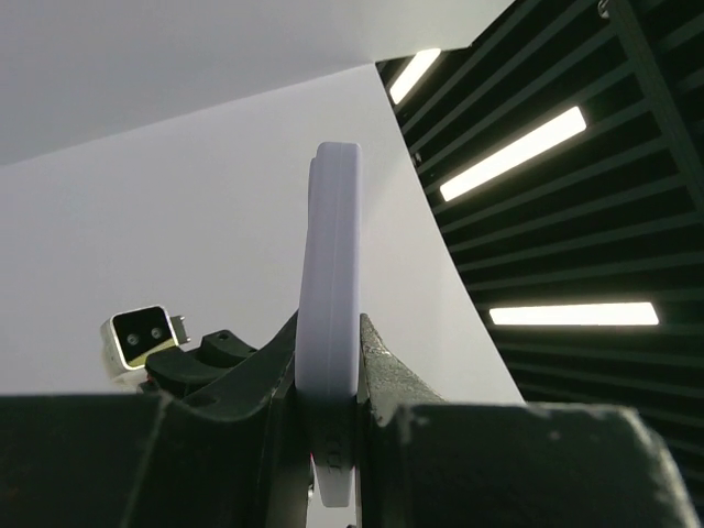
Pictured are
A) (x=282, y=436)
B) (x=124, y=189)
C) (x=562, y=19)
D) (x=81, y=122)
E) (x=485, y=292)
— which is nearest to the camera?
(x=282, y=436)

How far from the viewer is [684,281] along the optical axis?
5.838ft

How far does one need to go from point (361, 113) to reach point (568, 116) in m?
1.38

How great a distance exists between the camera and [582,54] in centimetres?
168.5

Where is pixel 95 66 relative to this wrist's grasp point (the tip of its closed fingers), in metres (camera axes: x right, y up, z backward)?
(-0.343, 0.294, -0.435)

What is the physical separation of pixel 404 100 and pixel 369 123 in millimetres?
2277

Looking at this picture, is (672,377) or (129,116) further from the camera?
(672,377)

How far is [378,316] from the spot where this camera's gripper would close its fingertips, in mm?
757

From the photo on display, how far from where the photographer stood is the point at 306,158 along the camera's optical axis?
0.89m

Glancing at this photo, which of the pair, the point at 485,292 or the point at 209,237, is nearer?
the point at 209,237

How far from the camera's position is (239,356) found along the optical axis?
0.944ft

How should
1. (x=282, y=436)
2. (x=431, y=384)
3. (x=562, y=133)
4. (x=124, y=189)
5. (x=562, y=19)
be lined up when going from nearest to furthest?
1. (x=282, y=436)
2. (x=124, y=189)
3. (x=431, y=384)
4. (x=562, y=19)
5. (x=562, y=133)

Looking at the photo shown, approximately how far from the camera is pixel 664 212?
68.19 inches

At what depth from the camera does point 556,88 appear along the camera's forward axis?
192.5 cm

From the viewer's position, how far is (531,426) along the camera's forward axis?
0.03 meters

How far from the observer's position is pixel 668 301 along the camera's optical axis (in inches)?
73.20

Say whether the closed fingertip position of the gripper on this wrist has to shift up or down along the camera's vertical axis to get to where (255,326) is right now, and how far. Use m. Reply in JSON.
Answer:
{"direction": "down", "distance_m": 0.090}

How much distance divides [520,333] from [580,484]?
10.210ft

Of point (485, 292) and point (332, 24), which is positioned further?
point (485, 292)

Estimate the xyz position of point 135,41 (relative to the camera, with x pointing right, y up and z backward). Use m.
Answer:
(-0.286, 0.304, -0.571)

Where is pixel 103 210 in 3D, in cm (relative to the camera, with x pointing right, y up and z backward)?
(-43.6, 10.3, -76.1)

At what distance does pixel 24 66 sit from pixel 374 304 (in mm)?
670

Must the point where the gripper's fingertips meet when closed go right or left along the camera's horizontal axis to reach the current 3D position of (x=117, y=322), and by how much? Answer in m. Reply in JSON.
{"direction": "left", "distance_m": 0.163}

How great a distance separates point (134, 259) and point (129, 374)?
0.53m

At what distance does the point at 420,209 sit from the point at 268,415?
93.3cm

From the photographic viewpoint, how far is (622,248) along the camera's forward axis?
6.506 feet

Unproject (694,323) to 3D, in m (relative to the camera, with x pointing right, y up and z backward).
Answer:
(1.429, -0.227, -1.770)
